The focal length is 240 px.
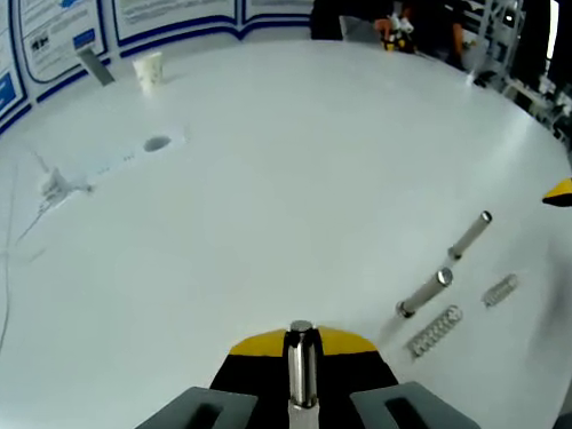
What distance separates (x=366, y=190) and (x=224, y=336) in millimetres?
190

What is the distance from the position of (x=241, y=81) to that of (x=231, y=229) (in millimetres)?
374

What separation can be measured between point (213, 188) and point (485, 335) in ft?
0.966

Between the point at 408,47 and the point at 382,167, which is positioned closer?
the point at 382,167

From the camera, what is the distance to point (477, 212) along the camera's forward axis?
0.226 meters

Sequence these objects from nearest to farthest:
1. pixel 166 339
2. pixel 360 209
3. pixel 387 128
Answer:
pixel 166 339
pixel 360 209
pixel 387 128

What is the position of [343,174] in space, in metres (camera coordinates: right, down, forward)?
(0.062, -0.043, 0.255)

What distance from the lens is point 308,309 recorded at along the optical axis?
16.1 centimetres

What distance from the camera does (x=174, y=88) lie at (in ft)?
1.436

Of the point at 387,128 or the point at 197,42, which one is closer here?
the point at 387,128

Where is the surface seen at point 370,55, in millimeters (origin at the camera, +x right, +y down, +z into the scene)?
(311, -601, 732)

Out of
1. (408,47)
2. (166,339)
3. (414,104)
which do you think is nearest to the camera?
(166,339)

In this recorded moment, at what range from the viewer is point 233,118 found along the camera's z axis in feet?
1.087

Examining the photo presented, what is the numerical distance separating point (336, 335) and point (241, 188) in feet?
0.578

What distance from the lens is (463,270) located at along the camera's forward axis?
0.178m

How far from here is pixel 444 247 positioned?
19.5cm

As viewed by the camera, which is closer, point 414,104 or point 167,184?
point 167,184

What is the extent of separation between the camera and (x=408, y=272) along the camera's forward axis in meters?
0.180

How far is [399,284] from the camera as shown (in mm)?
173

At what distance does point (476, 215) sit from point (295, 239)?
0.717 feet

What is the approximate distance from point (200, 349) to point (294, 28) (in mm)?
2467

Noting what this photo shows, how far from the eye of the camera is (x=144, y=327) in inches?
5.67

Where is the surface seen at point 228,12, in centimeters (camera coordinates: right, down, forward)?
(-47.5, -160.3, 138.4)
